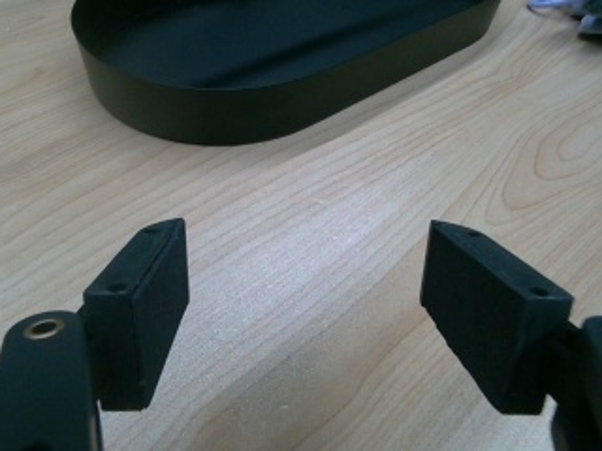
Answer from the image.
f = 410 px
what is distance between the black oval tray at x=264, y=93 and pixel x=531, y=288
A rough figure will do. 14 centimeters
depth from camera for pixel x=482, y=292
A rough figure will do. 8 centimeters
How much distance separates the camera from the black oval tray at x=264, y=93? A rough figure will do. 18 centimeters
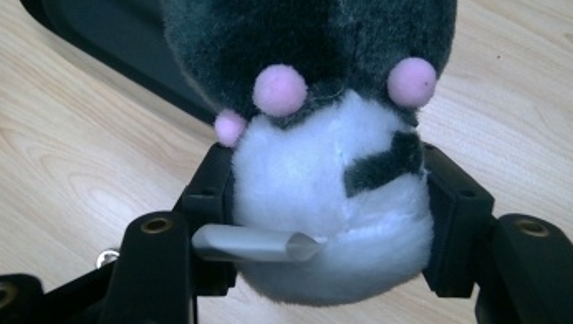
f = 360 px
what is distance between the plush toy at x=325, y=109 and pixel x=27, y=27
A rough figure will do. 34 centimeters
depth from camera for the tray at x=81, y=10
A rough figure will do. 30 centimeters
How much distance separates the camera from the plush toy at x=325, y=109? A rough figure will do. 8 centimeters
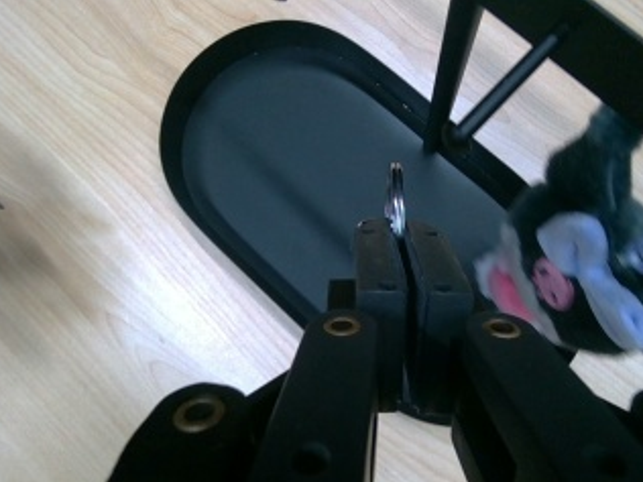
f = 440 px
what is distance between the small plush keychain at x=597, y=277 and pixel x=184, y=350
A rough figure will do. 25 centimeters
depth from camera for the black rack at x=641, y=76
A rough figure will do. 10 centimeters
How much distance separates the camera from pixel x=210, y=232? A rough figure will do. 30 centimeters
